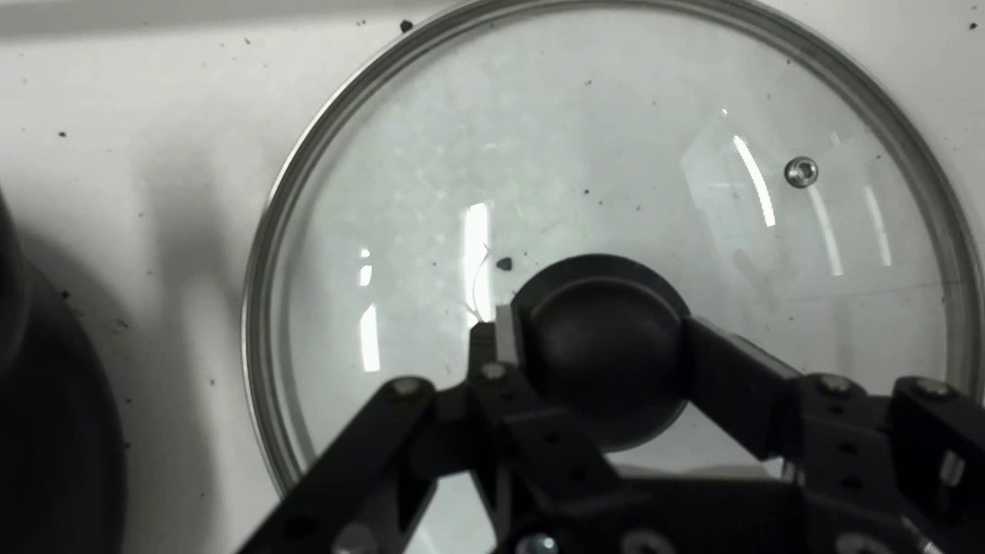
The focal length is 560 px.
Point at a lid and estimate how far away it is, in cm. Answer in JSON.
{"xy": [655, 131], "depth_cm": 19.2}
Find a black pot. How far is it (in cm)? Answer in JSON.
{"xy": [63, 487], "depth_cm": 19.3}
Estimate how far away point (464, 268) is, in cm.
20.6
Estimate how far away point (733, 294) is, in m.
0.191
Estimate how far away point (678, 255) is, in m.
0.193
